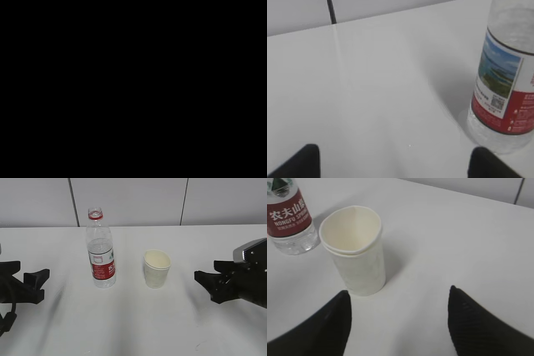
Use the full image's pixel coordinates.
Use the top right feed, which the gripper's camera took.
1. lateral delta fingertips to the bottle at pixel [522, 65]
right by 8.9 cm
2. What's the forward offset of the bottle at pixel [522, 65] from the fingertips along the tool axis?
~8.9 cm
